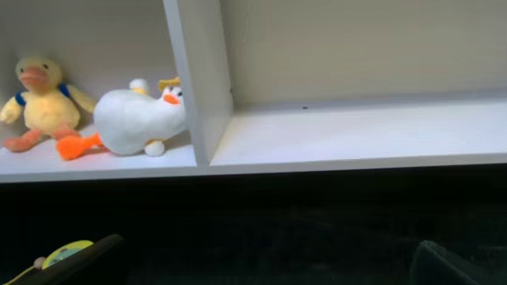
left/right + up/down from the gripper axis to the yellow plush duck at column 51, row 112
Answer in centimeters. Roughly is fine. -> It's 31 cm to the left and 7 cm down.
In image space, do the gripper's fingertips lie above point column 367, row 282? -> Yes.
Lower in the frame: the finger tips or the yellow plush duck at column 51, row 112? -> In the frame, the finger tips appear lower than the yellow plush duck at column 51, row 112.
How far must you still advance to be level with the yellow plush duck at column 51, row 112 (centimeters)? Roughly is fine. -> That'd be 30 cm.
